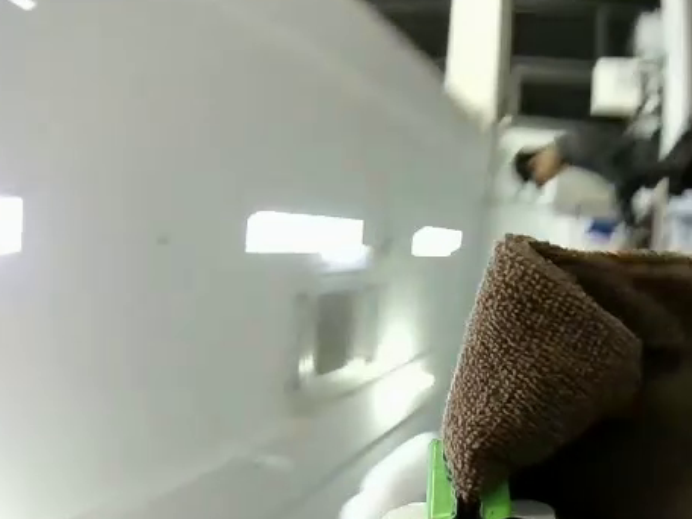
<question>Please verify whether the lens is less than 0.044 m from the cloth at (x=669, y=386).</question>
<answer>nope</answer>
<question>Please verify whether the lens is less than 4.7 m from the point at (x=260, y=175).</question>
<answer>yep</answer>
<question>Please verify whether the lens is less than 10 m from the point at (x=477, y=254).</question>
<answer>yep</answer>
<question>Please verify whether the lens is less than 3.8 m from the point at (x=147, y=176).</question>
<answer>yep</answer>
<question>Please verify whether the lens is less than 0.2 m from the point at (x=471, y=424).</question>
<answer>yep</answer>
